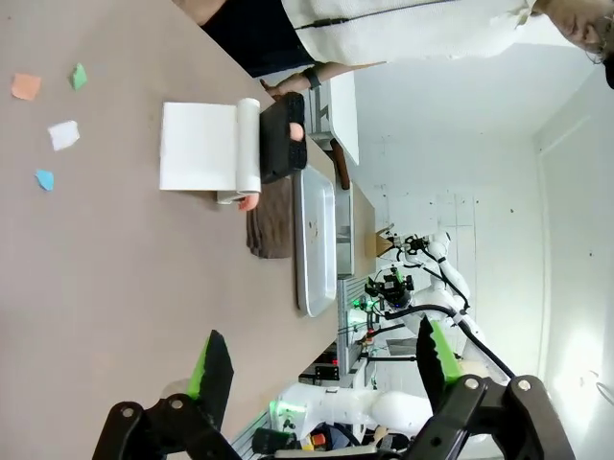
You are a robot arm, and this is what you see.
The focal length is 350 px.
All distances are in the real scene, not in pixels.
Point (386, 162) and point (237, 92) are 144.6 inches apart.
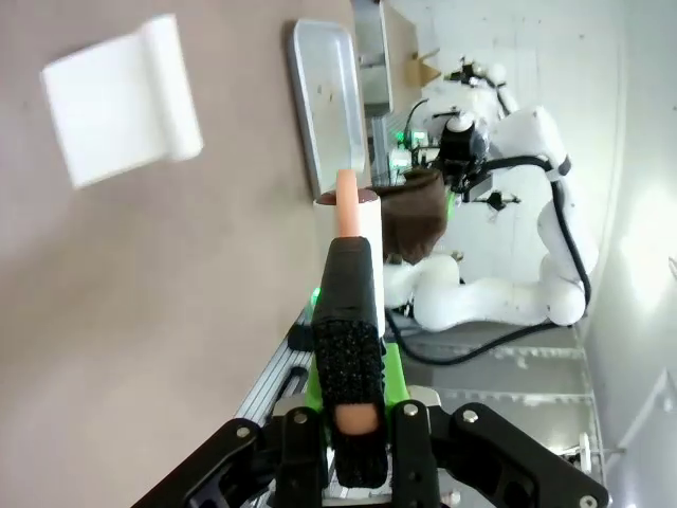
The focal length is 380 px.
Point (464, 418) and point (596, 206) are 159.4 inches apart.
